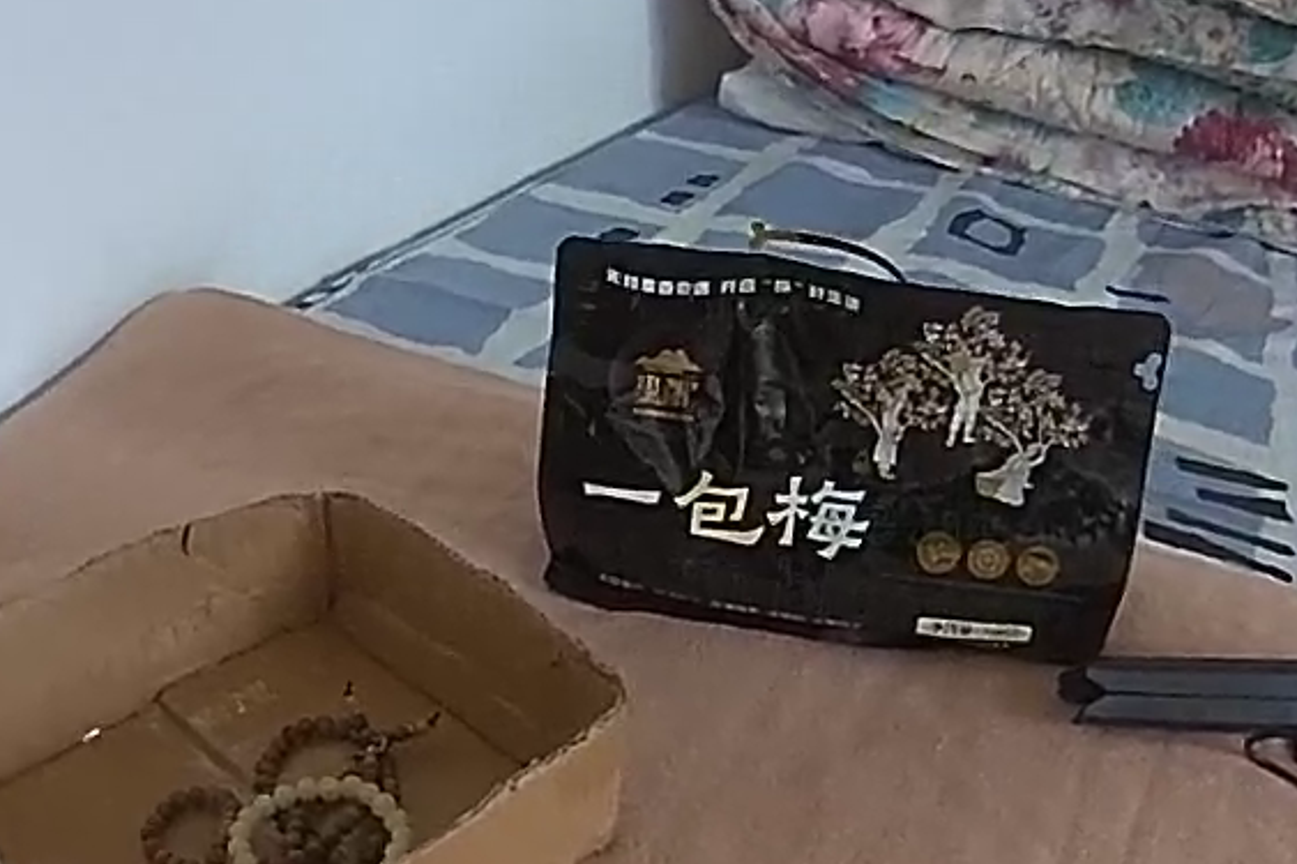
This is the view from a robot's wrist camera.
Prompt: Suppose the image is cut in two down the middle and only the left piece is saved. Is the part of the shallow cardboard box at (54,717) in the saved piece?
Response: yes

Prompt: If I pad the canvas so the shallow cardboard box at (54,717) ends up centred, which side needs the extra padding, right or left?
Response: left

